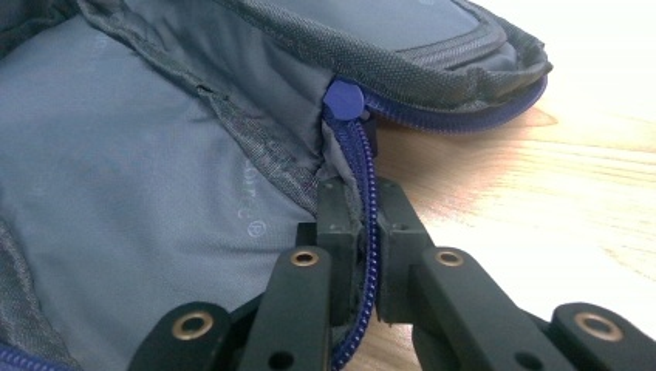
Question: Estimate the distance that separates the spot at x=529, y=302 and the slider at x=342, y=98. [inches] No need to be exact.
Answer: 3 inches.

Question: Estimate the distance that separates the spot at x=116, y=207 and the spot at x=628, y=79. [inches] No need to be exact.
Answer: 8 inches.

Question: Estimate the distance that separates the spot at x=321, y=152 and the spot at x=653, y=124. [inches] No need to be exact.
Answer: 5 inches.

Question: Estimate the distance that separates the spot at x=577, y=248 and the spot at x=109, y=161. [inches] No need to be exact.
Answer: 6 inches.

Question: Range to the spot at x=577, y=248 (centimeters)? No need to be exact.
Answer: 11 centimeters.

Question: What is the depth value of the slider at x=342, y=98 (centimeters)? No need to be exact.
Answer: 9 centimeters.

